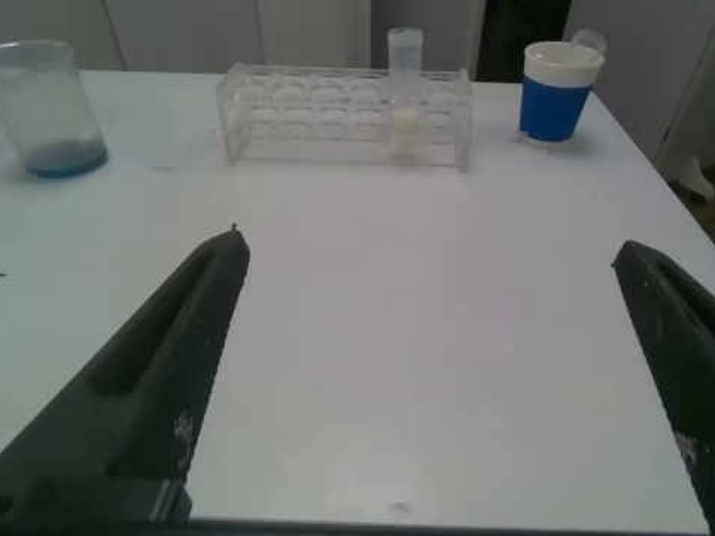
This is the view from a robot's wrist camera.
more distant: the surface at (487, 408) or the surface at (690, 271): The surface at (690, 271)
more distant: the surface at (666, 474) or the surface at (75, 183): The surface at (75, 183)
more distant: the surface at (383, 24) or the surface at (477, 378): The surface at (383, 24)
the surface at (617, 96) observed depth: 58.5 in
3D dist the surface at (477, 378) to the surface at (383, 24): 46.9 in
